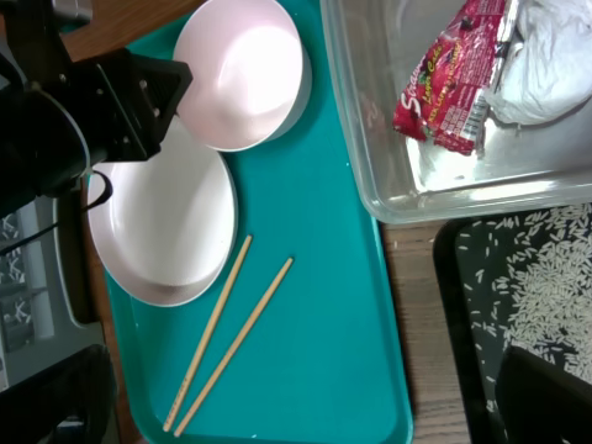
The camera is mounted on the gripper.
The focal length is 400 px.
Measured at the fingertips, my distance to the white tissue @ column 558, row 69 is 226 mm.
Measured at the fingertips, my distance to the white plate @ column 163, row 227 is 346 mm.
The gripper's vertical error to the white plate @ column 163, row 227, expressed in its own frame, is 105 mm down.
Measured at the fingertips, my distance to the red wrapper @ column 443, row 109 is 227 mm.
